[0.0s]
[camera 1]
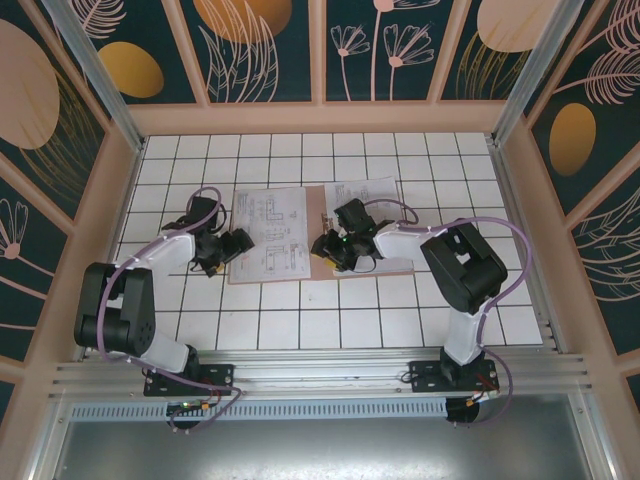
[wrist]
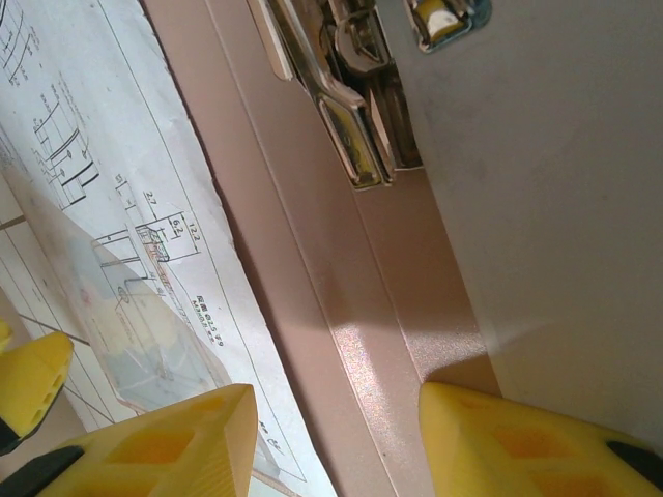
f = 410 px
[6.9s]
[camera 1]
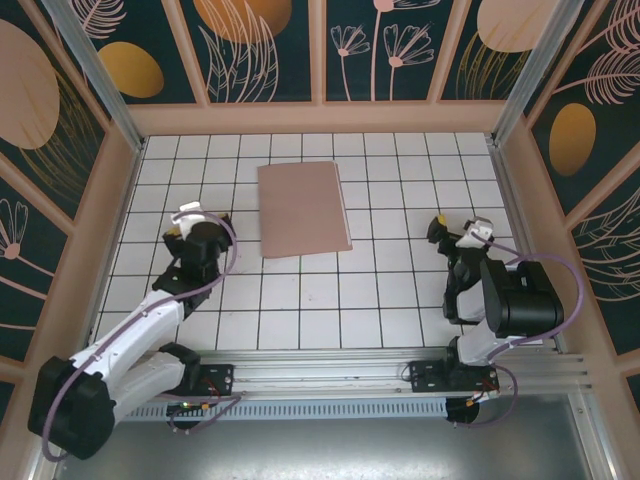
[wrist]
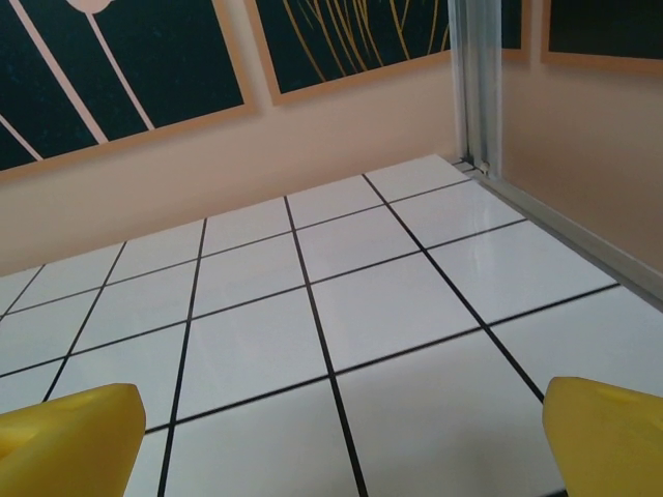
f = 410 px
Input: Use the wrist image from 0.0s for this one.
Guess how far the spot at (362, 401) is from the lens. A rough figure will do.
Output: 10 centimeters.
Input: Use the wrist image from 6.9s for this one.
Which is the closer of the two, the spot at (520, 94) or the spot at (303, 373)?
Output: The spot at (303, 373).
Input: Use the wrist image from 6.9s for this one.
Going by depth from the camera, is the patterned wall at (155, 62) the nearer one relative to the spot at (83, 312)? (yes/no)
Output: No.
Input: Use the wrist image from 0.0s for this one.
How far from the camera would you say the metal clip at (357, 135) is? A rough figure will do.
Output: 7 centimeters.
